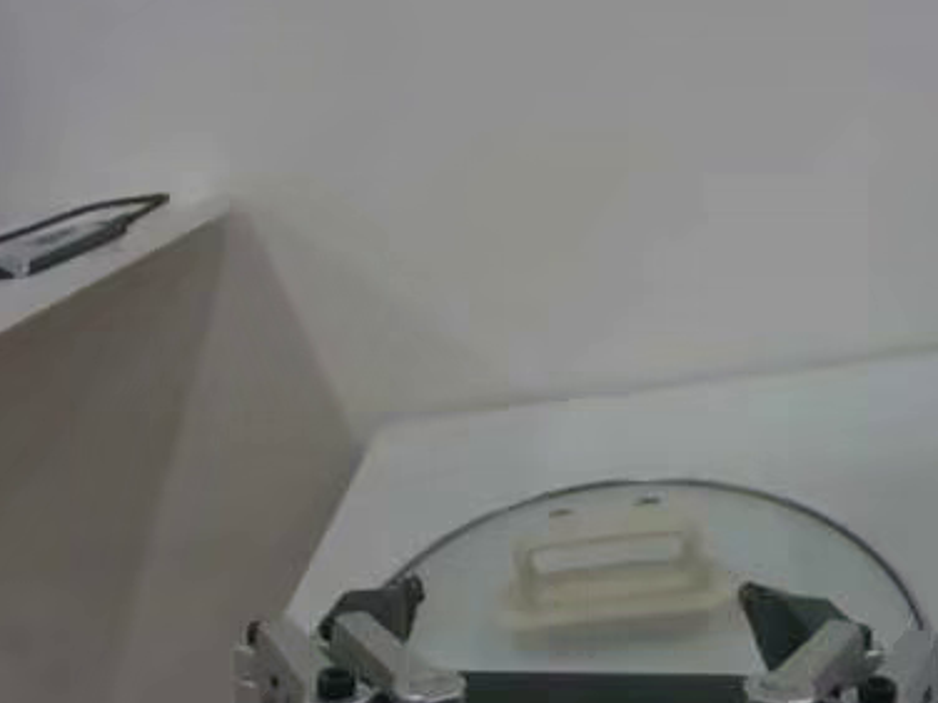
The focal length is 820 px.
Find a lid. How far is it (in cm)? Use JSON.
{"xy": [585, 582], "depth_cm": 37.5}
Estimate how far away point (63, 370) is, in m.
0.68
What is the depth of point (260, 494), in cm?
71.3
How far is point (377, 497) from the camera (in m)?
0.56
